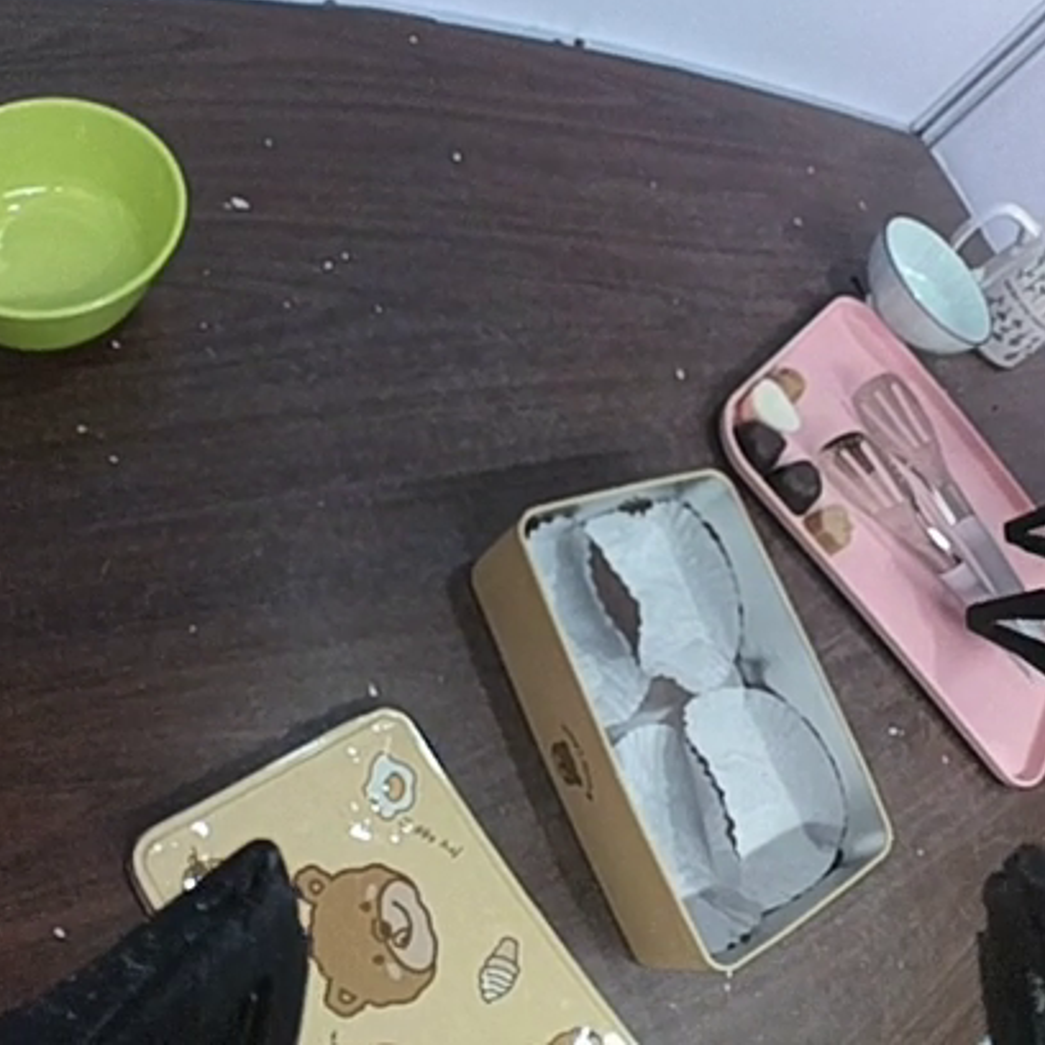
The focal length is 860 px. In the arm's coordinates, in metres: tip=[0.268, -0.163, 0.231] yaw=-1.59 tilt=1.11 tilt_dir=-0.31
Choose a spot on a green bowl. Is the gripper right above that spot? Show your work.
Green bowl: at (47, 206)
Spot straight below the gripper: (310, 927)
Error right in the image: about -0.181 m
Error up in the image: about 0.247 m
Image right, in the arm's axes = (cos(yaw), sin(yaw)) = (cos(-1.59), sin(-1.59)) = (-0.019, -1.000)
Image up, in the arm's axes = (-sin(yaw), cos(yaw)) = (1.000, -0.019)
Move = error right * image right + error up * image up = -0.181 * (-0.019, -1.000) + 0.247 * (1.000, -0.019) = (0.250, 0.176) m
New position = tip + move = (0.268, -0.163) + (0.250, 0.176) = (0.518, 0.013) m
Distance to move = sqrt(0.250^2 + 0.176^2) = 0.306 m
Lined up (within 0.02 m)? 0.306 >= 0.02, so no
